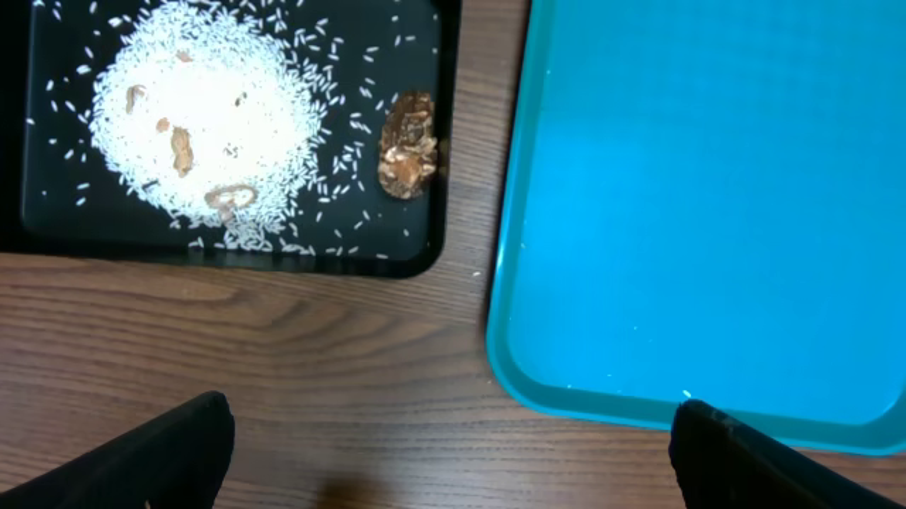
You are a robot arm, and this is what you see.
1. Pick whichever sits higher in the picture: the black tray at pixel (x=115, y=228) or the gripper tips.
the black tray at pixel (x=115, y=228)
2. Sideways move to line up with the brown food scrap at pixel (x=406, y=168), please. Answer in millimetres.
left by 28mm
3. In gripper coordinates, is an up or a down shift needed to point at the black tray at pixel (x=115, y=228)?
down
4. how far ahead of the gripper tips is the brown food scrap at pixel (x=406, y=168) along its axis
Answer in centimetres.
~19.4cm
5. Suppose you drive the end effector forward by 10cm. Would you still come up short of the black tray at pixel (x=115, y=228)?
yes
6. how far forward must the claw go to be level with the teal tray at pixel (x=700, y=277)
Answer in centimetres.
~19.2cm
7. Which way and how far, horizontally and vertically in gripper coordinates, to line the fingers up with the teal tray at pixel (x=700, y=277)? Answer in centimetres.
right by 16.0cm and down by 7.2cm
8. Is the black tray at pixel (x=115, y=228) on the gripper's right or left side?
left
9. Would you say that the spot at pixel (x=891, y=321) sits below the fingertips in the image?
no
